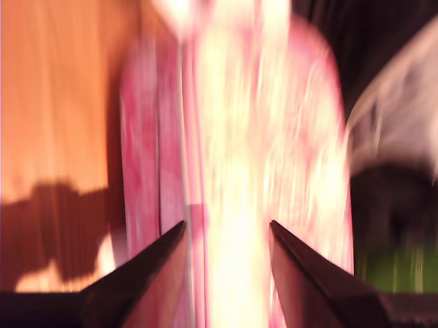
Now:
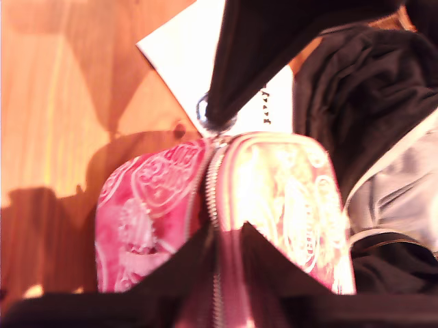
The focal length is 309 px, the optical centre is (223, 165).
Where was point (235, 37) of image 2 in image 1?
out of view
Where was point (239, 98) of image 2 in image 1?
moved
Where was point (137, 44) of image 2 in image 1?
out of view
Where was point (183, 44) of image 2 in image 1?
out of view
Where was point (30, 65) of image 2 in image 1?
out of view
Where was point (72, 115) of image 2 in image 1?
[65, 25]
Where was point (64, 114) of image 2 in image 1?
[58, 24]
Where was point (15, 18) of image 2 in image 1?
out of view
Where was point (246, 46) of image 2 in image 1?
out of view
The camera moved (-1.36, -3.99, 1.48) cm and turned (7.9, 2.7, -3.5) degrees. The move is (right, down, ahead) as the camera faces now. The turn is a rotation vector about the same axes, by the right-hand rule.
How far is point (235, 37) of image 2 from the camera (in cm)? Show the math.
Same point in image 1: out of view, so can't triangulate
Estimated depth ≈ 12.6 cm
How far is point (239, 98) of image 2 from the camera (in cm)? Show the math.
Same point in image 1: it moved, so can't triangulate
Estimated depth ≈ 14.0 cm
